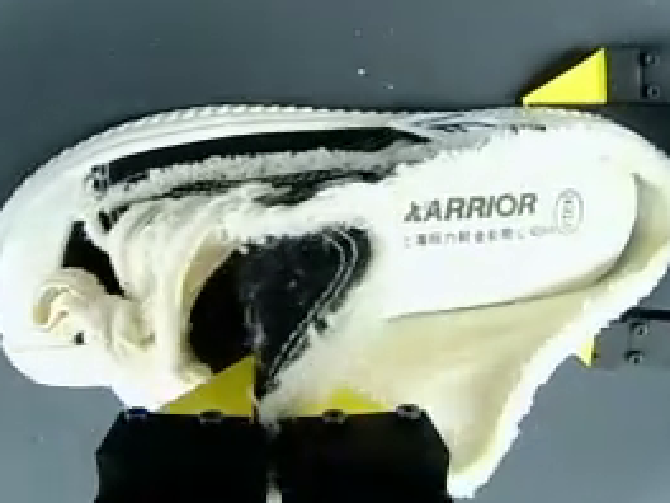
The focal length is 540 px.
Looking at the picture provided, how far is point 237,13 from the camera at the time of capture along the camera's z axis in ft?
0.608

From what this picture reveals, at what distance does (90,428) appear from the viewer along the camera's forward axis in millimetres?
235

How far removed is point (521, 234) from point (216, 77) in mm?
129

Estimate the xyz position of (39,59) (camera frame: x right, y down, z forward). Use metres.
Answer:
(-0.120, -0.076, 0.185)

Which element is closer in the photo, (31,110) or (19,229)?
(19,229)

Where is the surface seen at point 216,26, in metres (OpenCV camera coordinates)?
(-0.044, -0.084, 0.186)

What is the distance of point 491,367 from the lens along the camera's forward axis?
17.0 centimetres

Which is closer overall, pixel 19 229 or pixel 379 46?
pixel 19 229

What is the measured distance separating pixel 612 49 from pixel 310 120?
117 mm

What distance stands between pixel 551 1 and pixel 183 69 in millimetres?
152

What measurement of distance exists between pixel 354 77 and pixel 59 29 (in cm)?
12.1

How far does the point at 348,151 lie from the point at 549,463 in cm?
19.9

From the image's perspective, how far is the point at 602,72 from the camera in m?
0.174

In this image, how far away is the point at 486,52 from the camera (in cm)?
19.5

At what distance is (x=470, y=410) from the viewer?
160mm

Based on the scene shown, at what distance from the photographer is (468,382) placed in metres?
0.167

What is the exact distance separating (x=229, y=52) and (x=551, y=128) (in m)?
0.122

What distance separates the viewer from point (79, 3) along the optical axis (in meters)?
0.180

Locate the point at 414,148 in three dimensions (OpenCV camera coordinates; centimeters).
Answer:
(2.9, -3.6, 18.7)

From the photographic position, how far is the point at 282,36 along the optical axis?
189 mm
